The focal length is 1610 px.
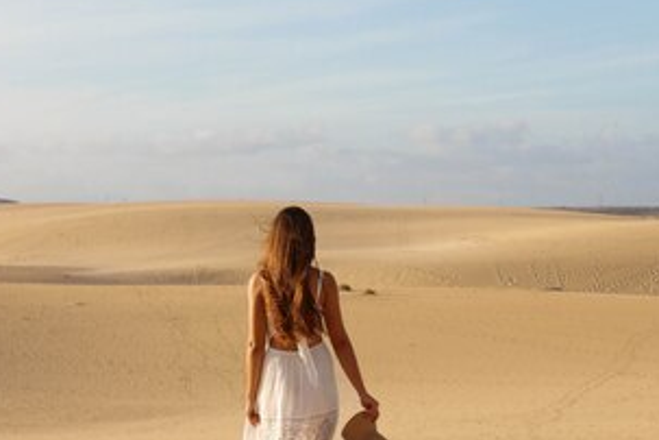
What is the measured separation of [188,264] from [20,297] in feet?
85.6

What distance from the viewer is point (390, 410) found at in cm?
2233

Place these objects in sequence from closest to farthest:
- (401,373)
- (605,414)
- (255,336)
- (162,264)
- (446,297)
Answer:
(255,336) → (605,414) → (401,373) → (446,297) → (162,264)

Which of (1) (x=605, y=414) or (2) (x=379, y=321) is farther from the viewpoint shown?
(2) (x=379, y=321)

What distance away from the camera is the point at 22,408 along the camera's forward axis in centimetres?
2291

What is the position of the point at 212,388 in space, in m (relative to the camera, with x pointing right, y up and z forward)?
(-1.79, -2.57, 24.60)

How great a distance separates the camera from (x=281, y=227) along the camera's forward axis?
8.47 metres

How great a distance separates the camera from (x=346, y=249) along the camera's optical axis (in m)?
66.2

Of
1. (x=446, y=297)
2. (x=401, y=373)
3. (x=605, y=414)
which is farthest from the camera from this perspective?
(x=446, y=297)

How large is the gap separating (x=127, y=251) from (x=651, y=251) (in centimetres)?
2305

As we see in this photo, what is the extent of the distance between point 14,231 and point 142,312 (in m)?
46.4

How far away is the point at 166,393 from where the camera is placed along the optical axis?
24.3 m

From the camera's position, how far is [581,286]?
4987cm

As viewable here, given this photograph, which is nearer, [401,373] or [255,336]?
[255,336]

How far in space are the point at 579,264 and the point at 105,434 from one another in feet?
111

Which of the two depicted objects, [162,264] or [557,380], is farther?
[162,264]

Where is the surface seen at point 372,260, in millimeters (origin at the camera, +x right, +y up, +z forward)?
(1511, -1398, 55985)

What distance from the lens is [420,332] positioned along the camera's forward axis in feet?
93.6

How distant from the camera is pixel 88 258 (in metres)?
66.2

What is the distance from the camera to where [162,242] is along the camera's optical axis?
68.5 m

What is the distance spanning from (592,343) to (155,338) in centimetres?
758

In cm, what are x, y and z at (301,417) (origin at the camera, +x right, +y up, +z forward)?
(-15, -106, 865)

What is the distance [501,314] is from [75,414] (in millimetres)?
10284
